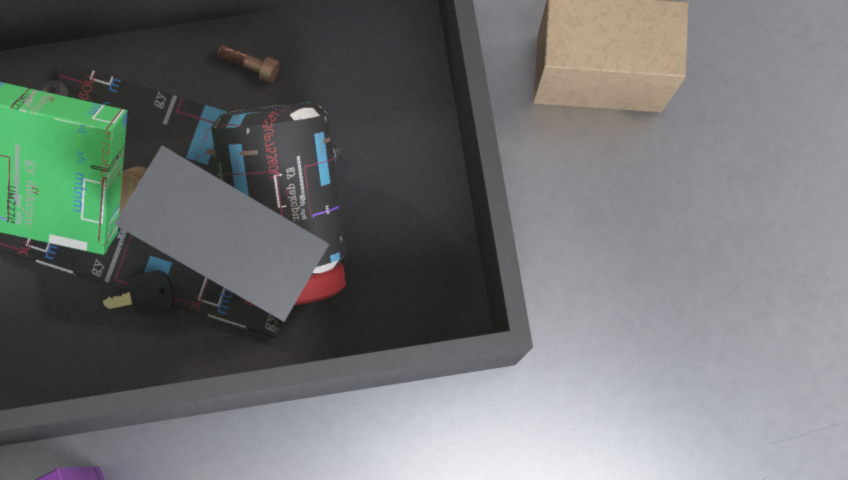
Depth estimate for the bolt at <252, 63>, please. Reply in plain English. The depth is 72.3 centimeters.
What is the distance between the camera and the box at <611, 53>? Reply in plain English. 66.4 centimeters, roughly.
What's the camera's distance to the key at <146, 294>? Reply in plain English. Maybe 69.4 centimeters.
